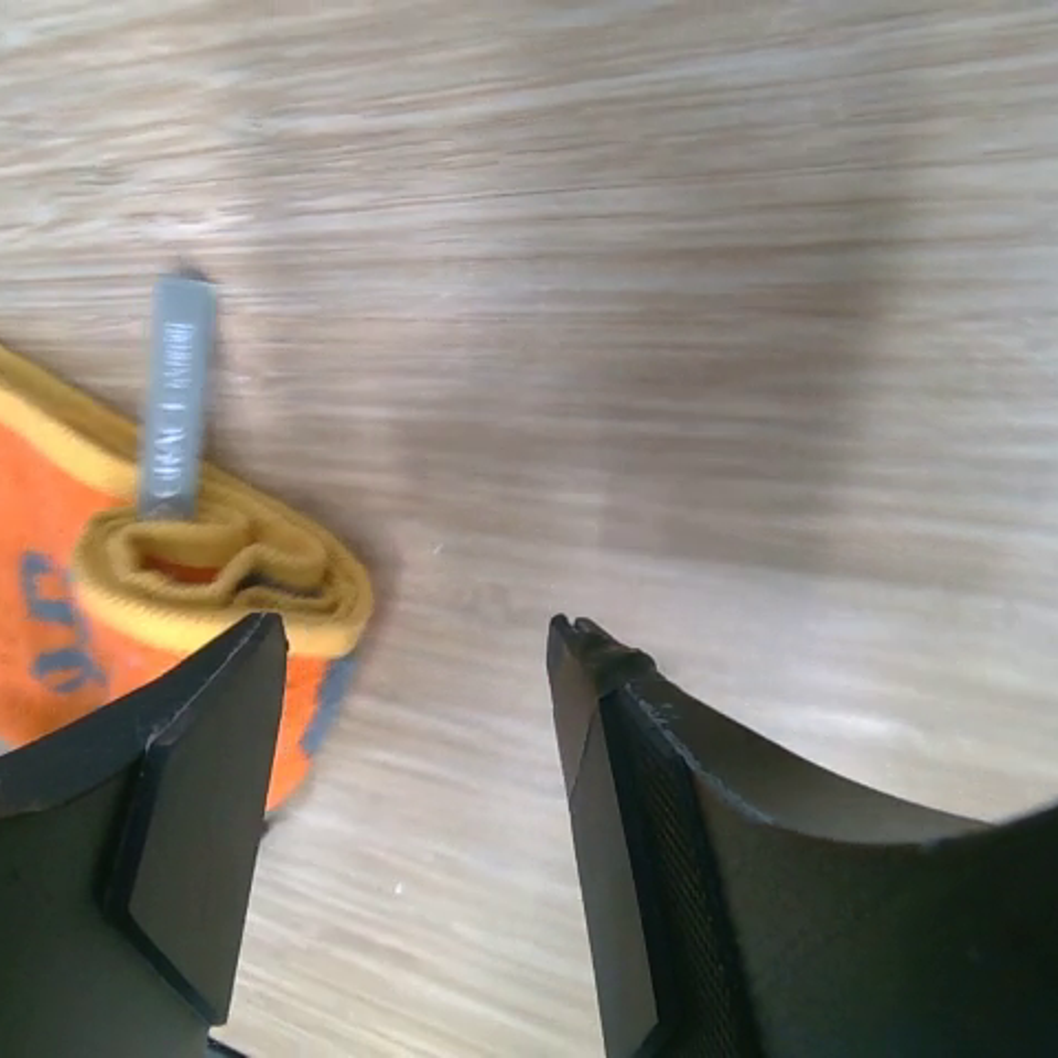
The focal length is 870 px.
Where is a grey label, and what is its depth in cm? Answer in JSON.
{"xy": [186, 303], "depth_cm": 18.2}
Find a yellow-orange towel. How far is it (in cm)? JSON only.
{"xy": [58, 600], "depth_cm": 24.0}
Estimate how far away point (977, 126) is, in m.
0.110
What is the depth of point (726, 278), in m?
0.133
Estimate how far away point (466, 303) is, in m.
0.155
